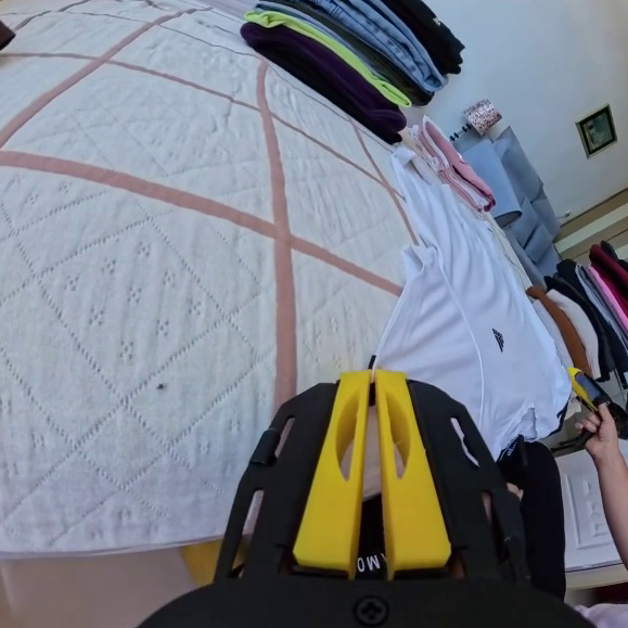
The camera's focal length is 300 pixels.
Measured point to point, point (204, 375) and the white short-sleeve shirt seen at (474, 312) are 38.6 cm apart.
Point (204, 375) sits 14.2 cm from the camera.
The photo places the white short-sleeve shirt seen at (474, 312) at a depth of 40.1 cm.
Along the camera's viewing axis, point (203, 204) is 18.3 cm out.
The depth at point (178, 573) is 48.4 cm.
Measured from the camera, point (433, 552) is 4.9 cm away.
A string stretched from point (433, 552) to point (203, 204) would measure 20.5 cm.
